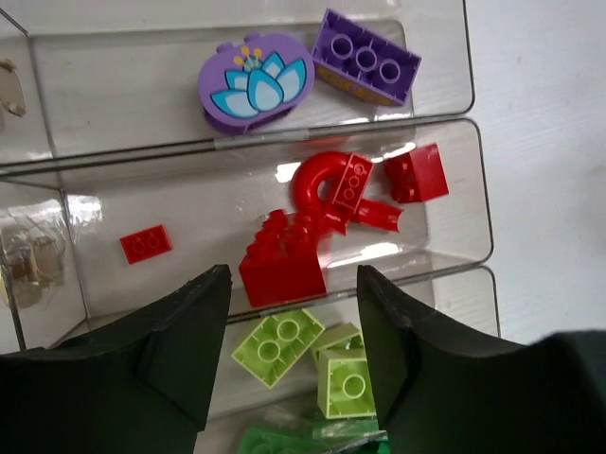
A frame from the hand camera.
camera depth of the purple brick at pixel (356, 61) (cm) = 21
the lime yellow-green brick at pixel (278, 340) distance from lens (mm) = 214
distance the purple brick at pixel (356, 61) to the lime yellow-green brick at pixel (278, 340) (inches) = 7
